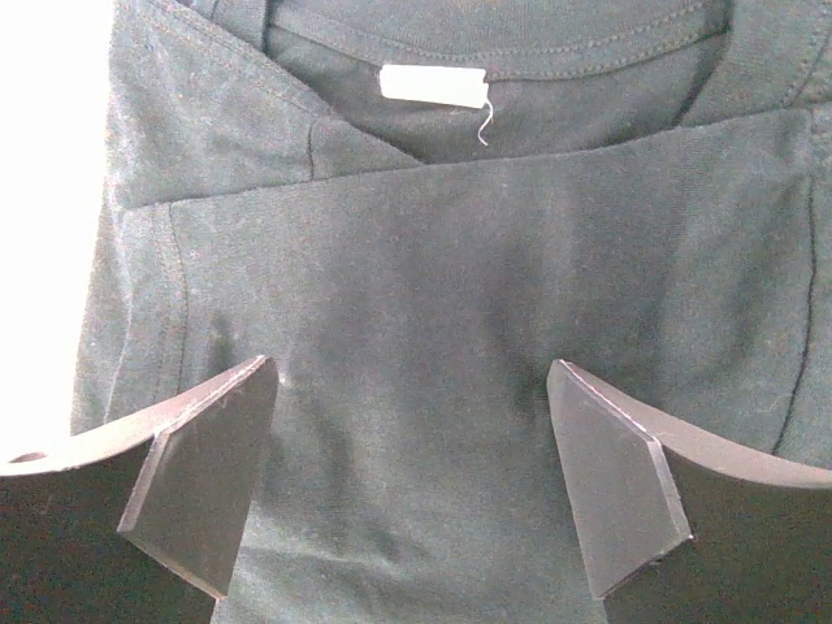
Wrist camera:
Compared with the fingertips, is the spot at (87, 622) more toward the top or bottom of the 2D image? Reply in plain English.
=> The spot at (87, 622) is nearer the bottom of the 2D image than the fingertips.
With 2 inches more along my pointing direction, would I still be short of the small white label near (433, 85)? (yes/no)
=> yes
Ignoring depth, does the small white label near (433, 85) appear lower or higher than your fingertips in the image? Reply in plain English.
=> The small white label near (433, 85) is higher in the image.
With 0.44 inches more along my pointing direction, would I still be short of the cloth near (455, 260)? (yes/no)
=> yes
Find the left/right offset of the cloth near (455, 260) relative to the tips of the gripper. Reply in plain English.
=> Centering the tool tip on the cloth near (455, 260) calls for a sideways translation of 14 millimetres right.
